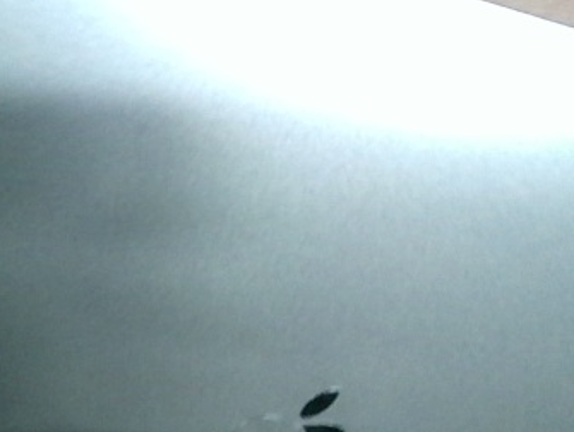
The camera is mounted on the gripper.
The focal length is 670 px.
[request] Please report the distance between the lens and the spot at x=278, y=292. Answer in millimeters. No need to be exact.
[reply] approximately 166 mm
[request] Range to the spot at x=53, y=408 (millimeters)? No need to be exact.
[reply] approximately 152 mm
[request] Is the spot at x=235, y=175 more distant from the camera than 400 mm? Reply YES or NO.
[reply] NO
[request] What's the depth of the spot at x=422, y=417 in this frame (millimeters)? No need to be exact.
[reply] approximately 183 mm
